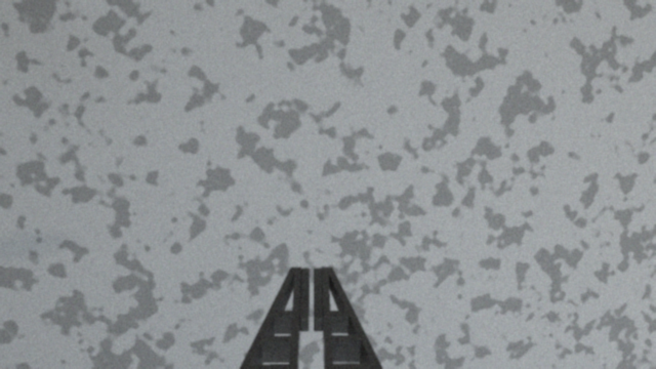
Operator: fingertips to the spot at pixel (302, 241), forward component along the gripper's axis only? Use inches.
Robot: 1.5 in.
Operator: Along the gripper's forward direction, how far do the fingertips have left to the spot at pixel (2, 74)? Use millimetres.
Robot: 46 mm.
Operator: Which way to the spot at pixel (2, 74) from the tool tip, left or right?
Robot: Left.
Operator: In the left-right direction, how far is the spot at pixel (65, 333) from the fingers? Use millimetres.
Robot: 86 mm to the left.
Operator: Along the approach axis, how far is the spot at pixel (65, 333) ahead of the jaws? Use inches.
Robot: 0.7 in.
